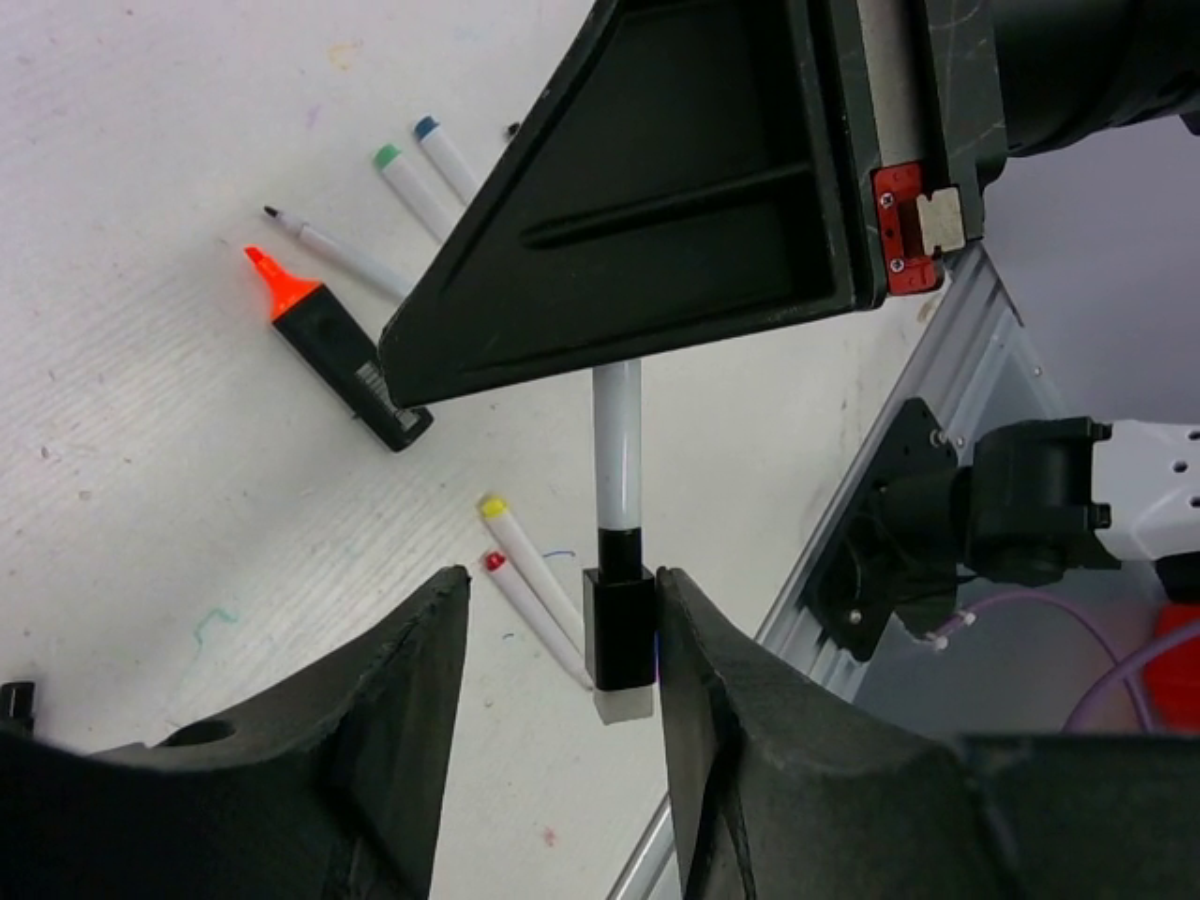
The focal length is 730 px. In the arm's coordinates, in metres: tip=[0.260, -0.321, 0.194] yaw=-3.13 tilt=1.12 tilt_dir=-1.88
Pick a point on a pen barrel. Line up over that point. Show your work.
Pen barrel: at (319, 327)
Going straight down, the gripper lands at: (337, 580)
Offset right in the picture ≈ -0.019 m
Offset up in the picture ≈ 0.100 m
Picture right, in the arm's axes = (cos(yaw), sin(yaw)) = (cos(-3.13), sin(-3.13)) = (-1.000, -0.012)
Picture up, in the arm's axes = (-sin(yaw), cos(yaw)) = (0.012, -1.000)
Move = offset right · picture right + offset up · picture up = -0.019 · (-1.000, -0.012) + 0.100 · (0.012, -1.000) = (0.020, -0.100) m
New position = tip + move = (0.260, -0.321) + (0.020, -0.100) = (0.280, -0.421) m
Length of the move = √(0.020² + (-0.100)²) = 0.102 m
Lined up before the move (within 0.02 m)? 0.102 ≥ 0.02, so no
